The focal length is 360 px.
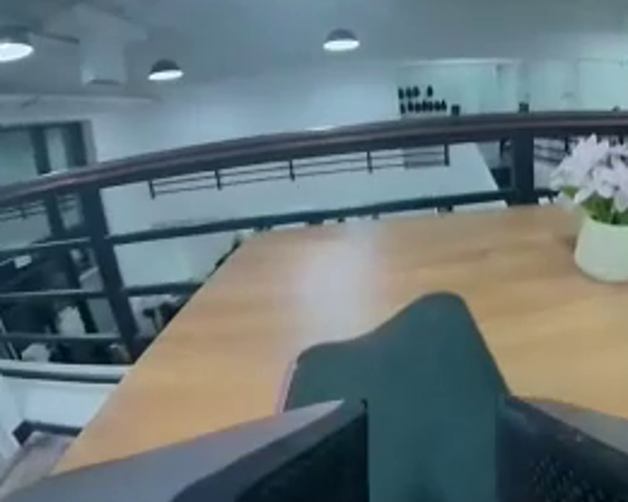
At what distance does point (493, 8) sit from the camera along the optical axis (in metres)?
5.304

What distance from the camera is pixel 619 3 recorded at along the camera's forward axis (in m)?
4.549

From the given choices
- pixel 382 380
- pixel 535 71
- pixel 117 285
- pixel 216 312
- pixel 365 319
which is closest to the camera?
pixel 382 380

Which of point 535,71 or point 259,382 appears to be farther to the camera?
point 535,71

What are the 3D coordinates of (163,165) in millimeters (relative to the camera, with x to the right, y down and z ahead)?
(-472, -254, 1135)

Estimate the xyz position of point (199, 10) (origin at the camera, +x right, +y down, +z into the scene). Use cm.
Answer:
(-214.2, -393.2, 560.6)

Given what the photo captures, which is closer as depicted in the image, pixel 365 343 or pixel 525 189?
pixel 365 343

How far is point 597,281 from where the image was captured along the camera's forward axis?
406mm

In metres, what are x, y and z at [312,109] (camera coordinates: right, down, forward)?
(-0.113, -2.873, 7.273)

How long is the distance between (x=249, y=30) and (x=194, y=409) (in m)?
7.240

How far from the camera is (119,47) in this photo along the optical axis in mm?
4514

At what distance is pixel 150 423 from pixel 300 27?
23.313 ft

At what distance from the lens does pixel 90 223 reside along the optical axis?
1.242 meters

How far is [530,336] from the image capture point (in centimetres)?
33.9

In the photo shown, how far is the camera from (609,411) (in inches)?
8.49

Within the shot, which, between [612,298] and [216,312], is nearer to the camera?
[612,298]

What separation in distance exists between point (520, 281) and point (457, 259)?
0.430ft

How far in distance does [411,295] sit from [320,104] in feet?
24.282

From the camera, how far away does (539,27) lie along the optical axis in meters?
5.340

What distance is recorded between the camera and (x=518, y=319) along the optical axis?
37.4 cm

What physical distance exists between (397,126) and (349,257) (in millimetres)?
508

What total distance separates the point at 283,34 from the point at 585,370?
723.7cm

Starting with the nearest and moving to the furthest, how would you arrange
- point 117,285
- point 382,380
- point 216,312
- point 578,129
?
point 382,380 → point 216,312 → point 578,129 → point 117,285
